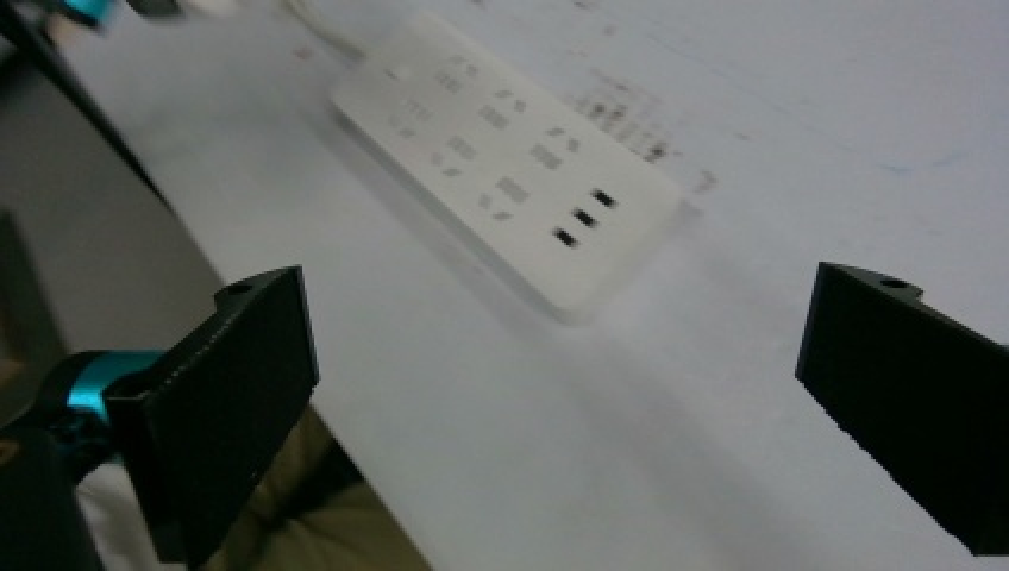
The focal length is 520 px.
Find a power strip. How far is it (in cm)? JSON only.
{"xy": [562, 203], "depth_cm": 26.5}
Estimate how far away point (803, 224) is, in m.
0.261
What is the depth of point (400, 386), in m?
0.284
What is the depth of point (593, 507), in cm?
24.3
